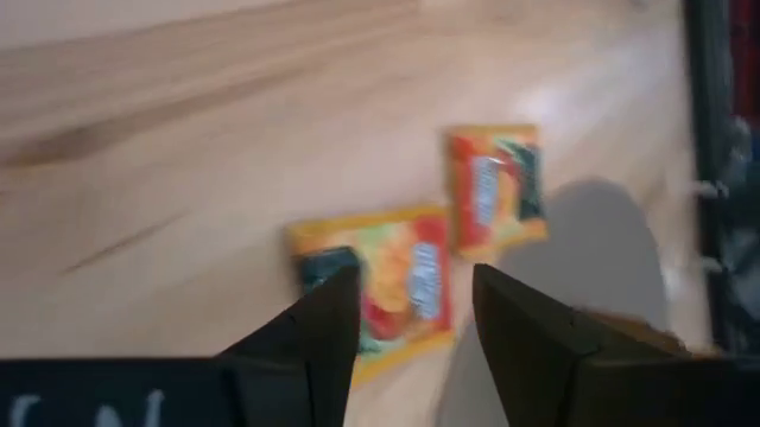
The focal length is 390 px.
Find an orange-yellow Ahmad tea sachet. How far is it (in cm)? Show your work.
Pixel: (397, 242)
Edge pixels: (366, 216), (387, 368)
Size in the image = √((387 - 366)² + (368 - 216)²) = 153 px
True size ≈ 6.2 cm
Distance = focal length · true size / size in the image = 390 · 6.2 / 153 = 15.8 cm
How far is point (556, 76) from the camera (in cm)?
24.2
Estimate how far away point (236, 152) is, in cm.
11.8
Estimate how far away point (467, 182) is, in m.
0.182
